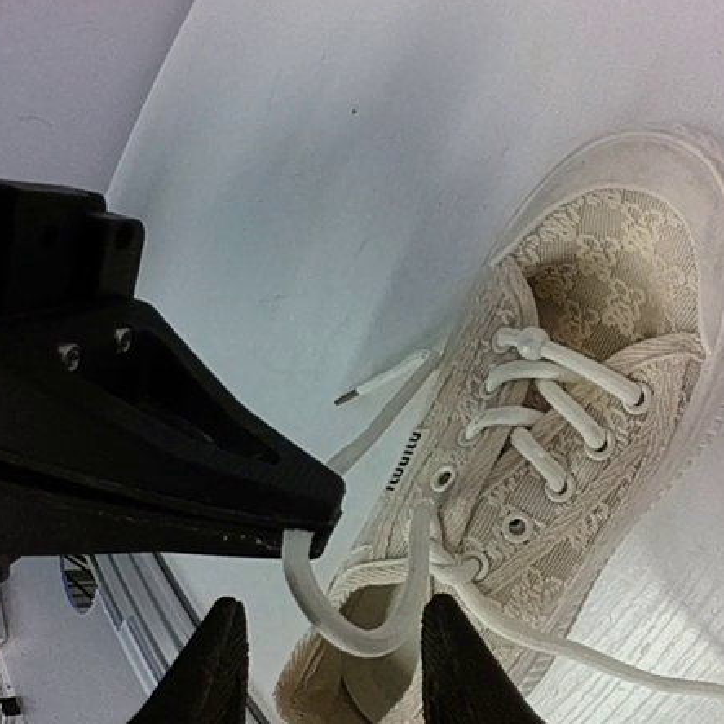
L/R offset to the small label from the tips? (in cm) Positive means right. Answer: +2.5
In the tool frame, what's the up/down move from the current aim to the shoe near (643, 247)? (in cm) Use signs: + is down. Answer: -4.5
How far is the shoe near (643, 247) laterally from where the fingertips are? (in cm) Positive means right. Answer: +8.9
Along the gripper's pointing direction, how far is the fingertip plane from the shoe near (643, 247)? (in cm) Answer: 8.2
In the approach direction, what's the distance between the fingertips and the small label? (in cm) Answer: 8.4
